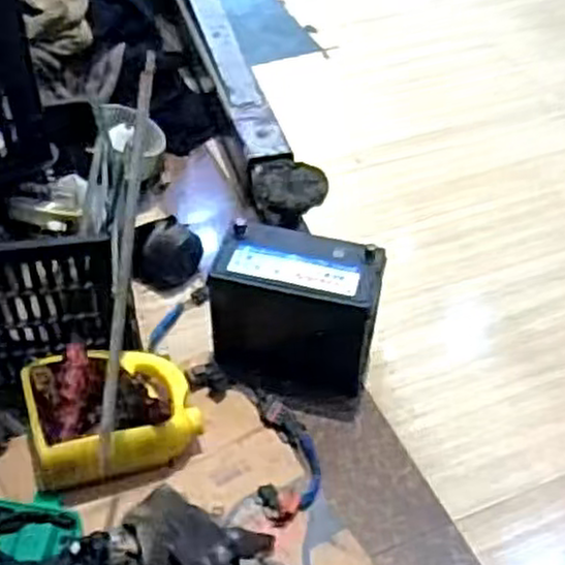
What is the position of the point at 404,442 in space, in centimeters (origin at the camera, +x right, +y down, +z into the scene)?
(18.0, 23.8, 111.5)

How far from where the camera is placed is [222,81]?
61.81 inches

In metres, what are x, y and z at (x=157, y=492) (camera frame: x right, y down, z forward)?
(-0.169, 0.283, 1.007)

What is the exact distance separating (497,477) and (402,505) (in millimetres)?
175

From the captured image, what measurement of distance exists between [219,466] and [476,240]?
0.729m

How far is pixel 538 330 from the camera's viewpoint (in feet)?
4.309

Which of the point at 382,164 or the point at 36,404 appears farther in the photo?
the point at 382,164

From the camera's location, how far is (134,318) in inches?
49.33

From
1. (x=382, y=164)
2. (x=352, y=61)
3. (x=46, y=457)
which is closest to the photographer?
(x=46, y=457)

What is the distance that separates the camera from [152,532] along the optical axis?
3.049 feet

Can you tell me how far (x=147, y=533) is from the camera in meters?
0.925

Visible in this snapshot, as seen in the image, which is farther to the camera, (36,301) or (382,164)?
(382,164)

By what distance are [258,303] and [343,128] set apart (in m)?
0.691

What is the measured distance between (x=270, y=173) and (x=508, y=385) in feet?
1.761

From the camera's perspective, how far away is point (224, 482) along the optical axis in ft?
3.375

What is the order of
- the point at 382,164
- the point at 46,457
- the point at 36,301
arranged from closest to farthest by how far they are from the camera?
1. the point at 46,457
2. the point at 36,301
3. the point at 382,164

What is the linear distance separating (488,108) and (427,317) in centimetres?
57.0

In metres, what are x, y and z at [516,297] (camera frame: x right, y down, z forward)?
(0.422, 0.030, 1.382)

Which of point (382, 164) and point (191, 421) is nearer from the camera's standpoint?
point (191, 421)

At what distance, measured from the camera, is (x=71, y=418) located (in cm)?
98.8

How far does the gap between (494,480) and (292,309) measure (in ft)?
1.293

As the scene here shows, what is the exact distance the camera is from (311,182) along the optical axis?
131.4 cm

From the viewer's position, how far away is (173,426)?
3.286 ft
